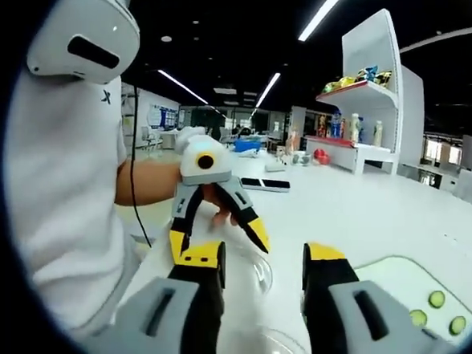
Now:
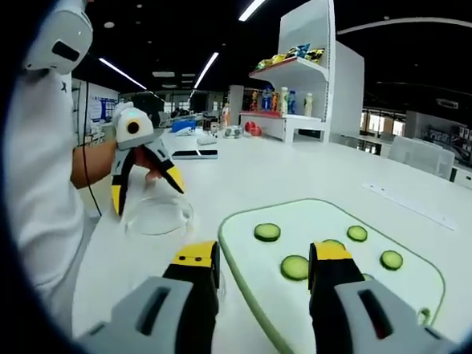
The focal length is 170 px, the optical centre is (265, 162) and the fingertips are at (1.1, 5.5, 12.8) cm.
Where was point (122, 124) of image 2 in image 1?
[190, 153]
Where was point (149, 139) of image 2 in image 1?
[224, 177]
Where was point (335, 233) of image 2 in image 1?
[418, 300]
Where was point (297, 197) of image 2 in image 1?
[382, 254]
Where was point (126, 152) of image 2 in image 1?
[193, 189]
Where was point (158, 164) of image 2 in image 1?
[235, 210]
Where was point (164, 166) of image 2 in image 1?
[243, 216]
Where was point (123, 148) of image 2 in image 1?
[189, 183]
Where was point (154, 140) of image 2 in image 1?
[230, 178]
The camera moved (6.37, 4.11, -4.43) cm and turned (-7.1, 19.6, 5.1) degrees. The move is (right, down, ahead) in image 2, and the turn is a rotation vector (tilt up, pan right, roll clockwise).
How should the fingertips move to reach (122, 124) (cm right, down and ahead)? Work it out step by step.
Match in image 1: (190, 153)
Lens distortion: too large to triangulate
Estimated depth ≈ 18.2 cm
Right of the camera ≈ -21.5 cm
Down from the camera ≈ -5.8 cm
From the fingertips = (right, down, depth) − fingertips = (-21.5, -5.8, 18.2) − (1.1, 5.5, 12.8) = (-22.6, -11.3, 5.4) cm
Is that point where the fingertips would close? no
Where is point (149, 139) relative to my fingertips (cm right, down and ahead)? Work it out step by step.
Match in image 1: (224, 177)
Lens distortion: too large to triangulate
Estimated depth ≈ 22.6 cm
Right of the camera ≈ -18.7 cm
Down from the camera ≈ -3.8 cm
From the fingertips = (right, down, depth) − fingertips = (-18.7, -3.8, 22.6) − (1.1, 5.5, 12.8) = (-19.8, -9.3, 9.8) cm
Is that point where the fingertips would close? no
